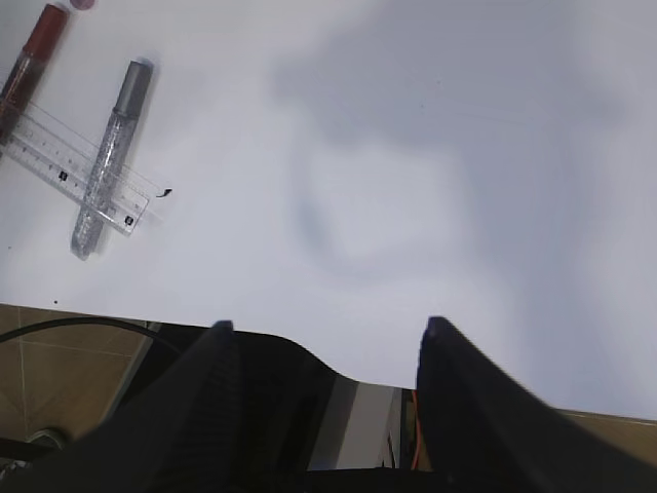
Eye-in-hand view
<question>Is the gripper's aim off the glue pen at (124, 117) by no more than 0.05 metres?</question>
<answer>no</answer>
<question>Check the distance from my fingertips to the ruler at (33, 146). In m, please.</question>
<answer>0.286 metres</answer>
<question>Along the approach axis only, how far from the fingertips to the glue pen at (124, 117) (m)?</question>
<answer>0.207 metres</answer>
